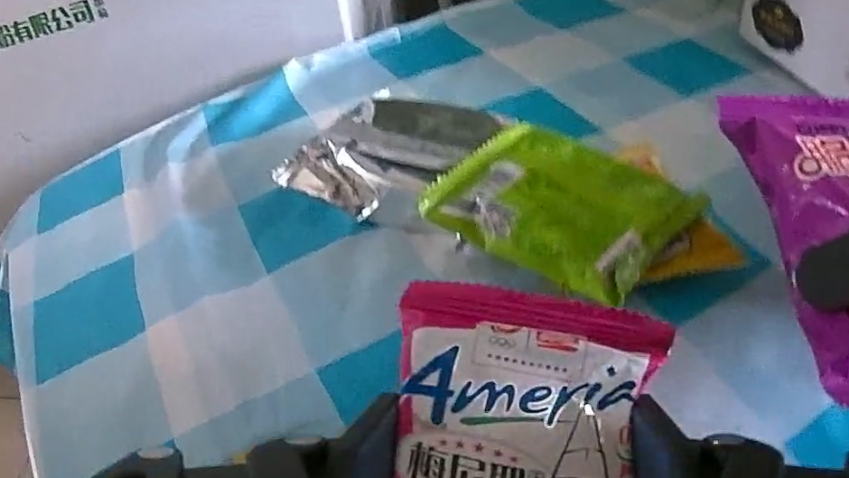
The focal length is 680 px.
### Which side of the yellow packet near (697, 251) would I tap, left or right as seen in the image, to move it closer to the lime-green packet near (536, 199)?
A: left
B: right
B

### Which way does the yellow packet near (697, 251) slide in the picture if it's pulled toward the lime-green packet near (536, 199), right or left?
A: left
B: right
A

